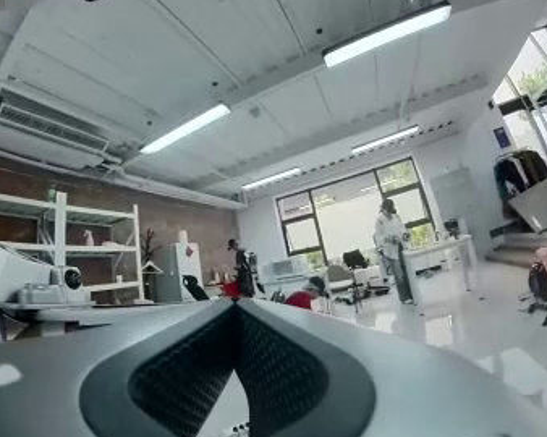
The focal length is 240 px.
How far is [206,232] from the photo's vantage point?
5267mm

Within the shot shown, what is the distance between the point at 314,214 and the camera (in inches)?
237.25

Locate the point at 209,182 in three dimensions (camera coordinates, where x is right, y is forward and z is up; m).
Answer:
(-1.268, 4.705, 0.713)

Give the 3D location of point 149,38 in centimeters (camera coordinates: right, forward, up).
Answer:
(-94.8, 144.0, 140.1)

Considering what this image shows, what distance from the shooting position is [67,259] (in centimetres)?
236.2

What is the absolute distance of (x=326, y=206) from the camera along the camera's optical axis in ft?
19.66

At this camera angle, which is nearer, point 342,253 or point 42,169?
point 42,169

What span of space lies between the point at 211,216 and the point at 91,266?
3.12 meters

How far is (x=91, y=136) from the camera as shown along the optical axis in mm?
2226

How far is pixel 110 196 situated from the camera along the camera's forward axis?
3.17 meters

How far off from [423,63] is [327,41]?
152.9 cm

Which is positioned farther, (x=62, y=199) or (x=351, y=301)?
(x=351, y=301)

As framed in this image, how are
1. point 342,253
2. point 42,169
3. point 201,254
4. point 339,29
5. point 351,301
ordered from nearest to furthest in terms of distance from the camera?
point 339,29
point 42,169
point 351,301
point 201,254
point 342,253

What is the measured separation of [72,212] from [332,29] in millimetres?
3191

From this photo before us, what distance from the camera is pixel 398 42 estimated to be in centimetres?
210.6

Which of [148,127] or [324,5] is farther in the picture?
[148,127]

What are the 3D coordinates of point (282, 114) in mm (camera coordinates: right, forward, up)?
(142, 3094, 1392)

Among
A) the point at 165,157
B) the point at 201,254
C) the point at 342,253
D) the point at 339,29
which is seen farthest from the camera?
the point at 342,253

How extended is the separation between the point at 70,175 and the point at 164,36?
7.707 ft

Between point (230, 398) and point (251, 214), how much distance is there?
4.91m

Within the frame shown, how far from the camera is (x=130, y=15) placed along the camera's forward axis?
1.19 metres

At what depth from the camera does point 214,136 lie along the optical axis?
3271mm

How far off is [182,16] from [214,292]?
13.648ft
